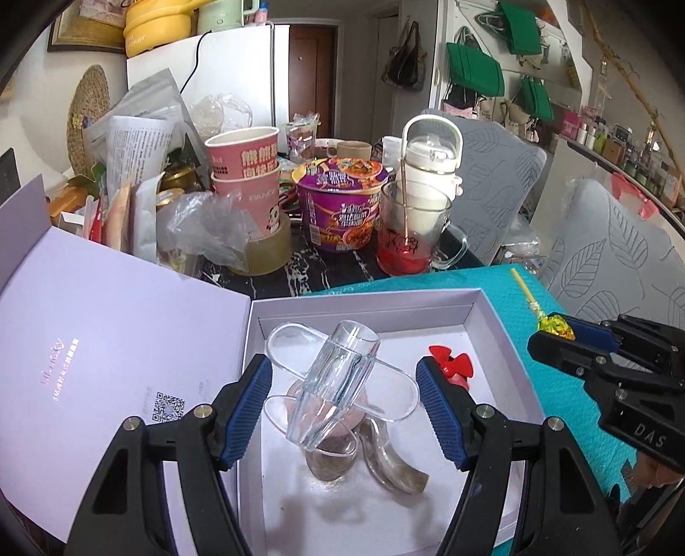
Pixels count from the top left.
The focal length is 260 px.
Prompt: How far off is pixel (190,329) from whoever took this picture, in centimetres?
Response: About 16.0 centimetres.

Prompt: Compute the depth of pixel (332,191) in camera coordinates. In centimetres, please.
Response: About 29.7 centimetres.

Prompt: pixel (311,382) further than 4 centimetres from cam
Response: Yes.

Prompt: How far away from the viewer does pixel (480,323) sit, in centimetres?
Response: About 23.9 centimetres.

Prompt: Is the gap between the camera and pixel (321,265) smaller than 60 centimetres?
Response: Yes.

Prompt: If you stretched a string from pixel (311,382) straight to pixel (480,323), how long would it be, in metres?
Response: About 0.208 metres.

